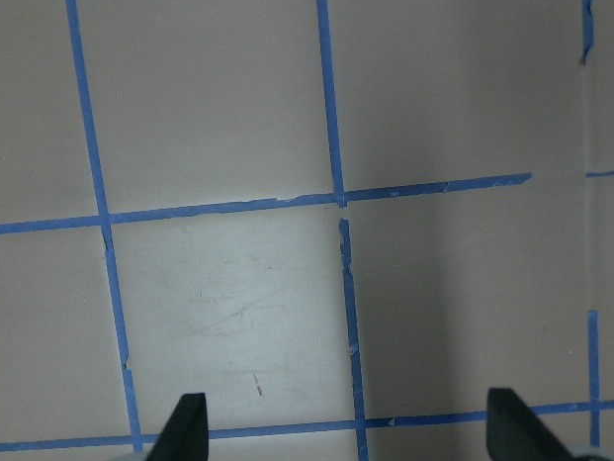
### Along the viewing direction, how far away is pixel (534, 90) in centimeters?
43.8 cm

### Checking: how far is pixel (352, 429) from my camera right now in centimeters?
48.6 cm

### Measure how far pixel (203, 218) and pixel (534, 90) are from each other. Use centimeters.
34.6 cm

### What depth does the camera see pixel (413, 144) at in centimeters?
44.9 cm

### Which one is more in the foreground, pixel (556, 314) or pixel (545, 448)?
pixel (545, 448)

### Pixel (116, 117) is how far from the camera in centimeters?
45.8 cm

